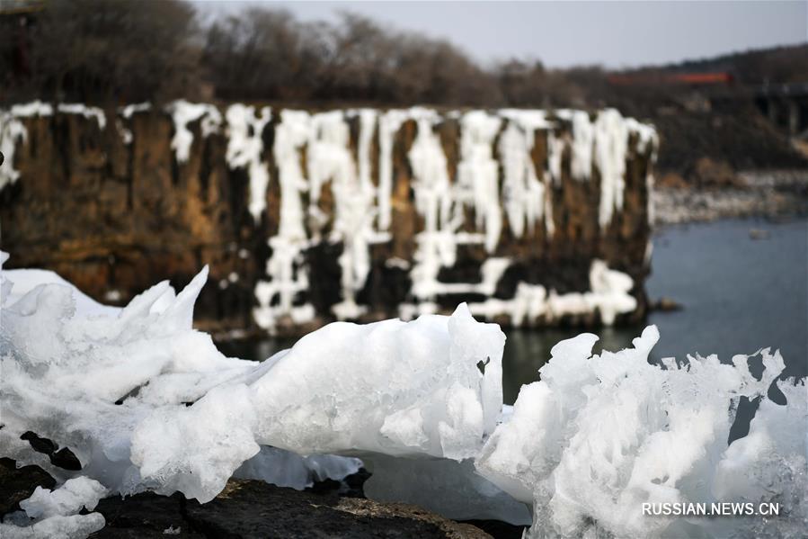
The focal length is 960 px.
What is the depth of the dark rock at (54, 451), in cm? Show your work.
Opposite edges: (20, 437), (81, 466)
Real size: about 28.4 cm
Size in pixels = sqrt((81 - 20)^2 + (466 - 437)^2) = 68 px
Depth = focal length * real size / size in pixels = 960 * 28.4 / 68 = 400.9 cm
